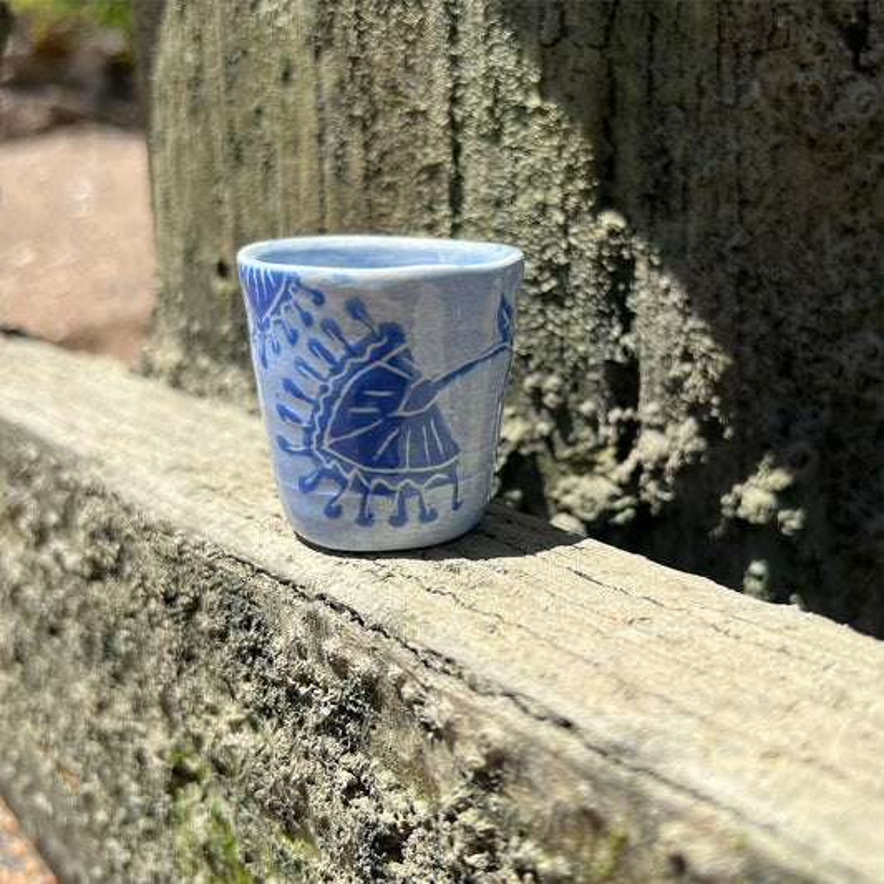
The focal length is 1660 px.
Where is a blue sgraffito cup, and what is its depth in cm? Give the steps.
Pixel: (380, 382)
Endpoints: (374, 236), (390, 548)
Apparent size = sqrt((390 - 374)**2 + (548 - 236)**2) = 312 px
Physical size ~ 7.4 cm
Distance = focal length * physical size / apparent size = 1660 * 7.4 / 312 = 39.4 cm
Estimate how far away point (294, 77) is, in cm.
47.7
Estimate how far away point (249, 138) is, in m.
0.499
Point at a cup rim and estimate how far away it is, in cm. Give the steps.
Pixel: (377, 244)
Endpoints: (238, 254), (523, 257)
Apparent size = sqrt((523 - 238)**2 + (257 - 254)**2) = 285 px
Physical size ~ 7.2 cm
Distance = focal length * physical size / apparent size = 1660 * 7.2 / 285 = 41.9 cm
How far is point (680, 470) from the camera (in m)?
0.454
